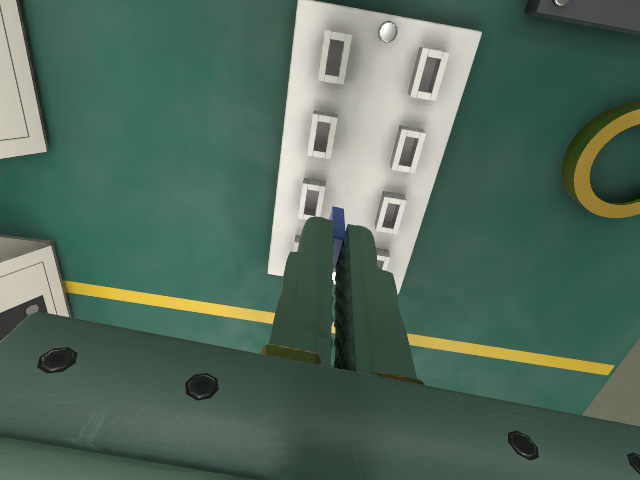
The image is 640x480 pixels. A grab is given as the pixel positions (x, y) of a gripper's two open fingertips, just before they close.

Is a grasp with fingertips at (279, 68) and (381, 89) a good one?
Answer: Yes

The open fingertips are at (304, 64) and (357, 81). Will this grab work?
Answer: Yes

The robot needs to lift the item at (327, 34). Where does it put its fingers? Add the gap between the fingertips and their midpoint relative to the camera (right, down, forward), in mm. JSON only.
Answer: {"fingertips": [[297, 50], [371, 64]], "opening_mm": 35, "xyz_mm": [7, -85, 181]}

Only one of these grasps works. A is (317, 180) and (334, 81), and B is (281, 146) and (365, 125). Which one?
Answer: B

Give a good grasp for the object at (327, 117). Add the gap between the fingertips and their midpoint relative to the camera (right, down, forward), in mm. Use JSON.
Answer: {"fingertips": [[288, 127], [356, 139]], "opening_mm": 36, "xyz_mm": [1, -54, 198]}

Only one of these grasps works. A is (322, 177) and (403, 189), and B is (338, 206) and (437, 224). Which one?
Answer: B

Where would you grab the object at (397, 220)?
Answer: [[358, 202], [420, 217]]

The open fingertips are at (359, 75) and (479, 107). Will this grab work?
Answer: Yes

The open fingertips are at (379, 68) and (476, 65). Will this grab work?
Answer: Yes

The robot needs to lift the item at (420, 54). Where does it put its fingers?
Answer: [[389, 68], [464, 78]]

